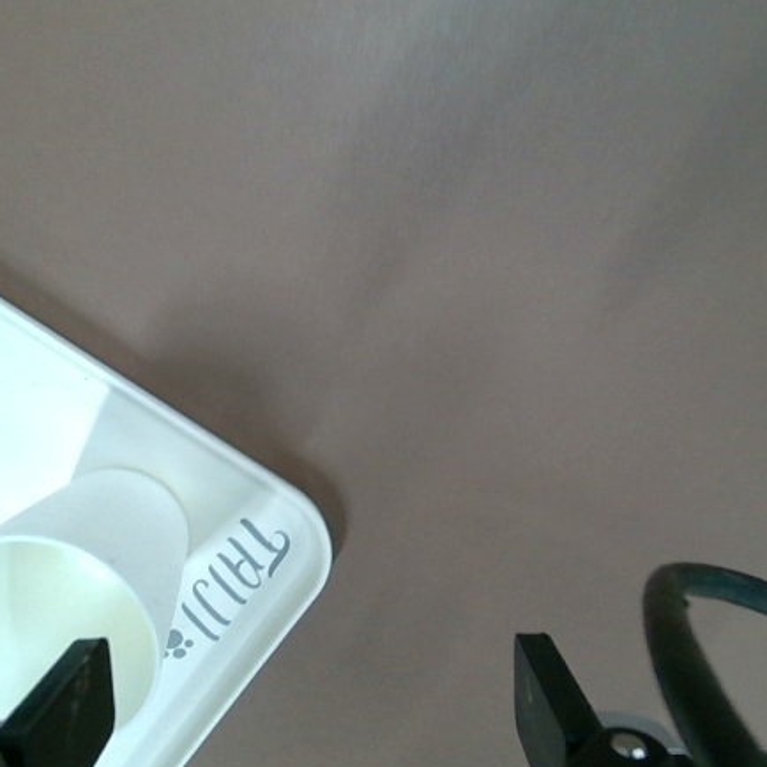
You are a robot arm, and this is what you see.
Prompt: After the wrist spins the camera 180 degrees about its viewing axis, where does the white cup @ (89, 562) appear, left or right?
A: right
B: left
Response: A

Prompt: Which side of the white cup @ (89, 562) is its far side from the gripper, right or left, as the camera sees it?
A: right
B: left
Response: B

